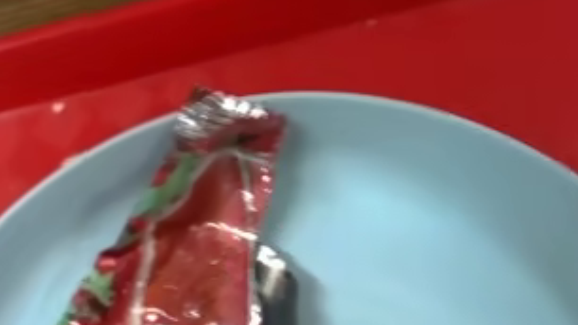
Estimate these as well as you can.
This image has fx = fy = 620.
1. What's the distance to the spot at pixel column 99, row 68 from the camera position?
6.4 inches from the camera.
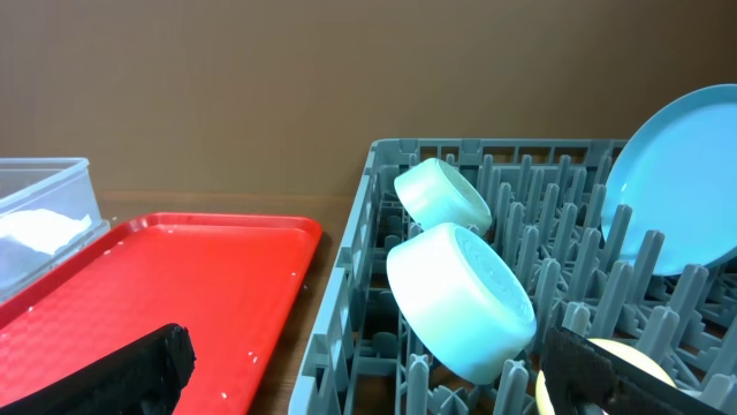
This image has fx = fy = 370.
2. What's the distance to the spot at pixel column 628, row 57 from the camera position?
19.9 inches from the camera.
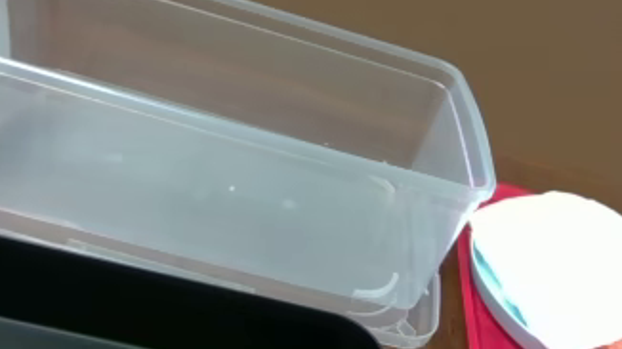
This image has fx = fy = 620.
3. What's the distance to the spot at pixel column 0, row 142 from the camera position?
12.9 inches from the camera.
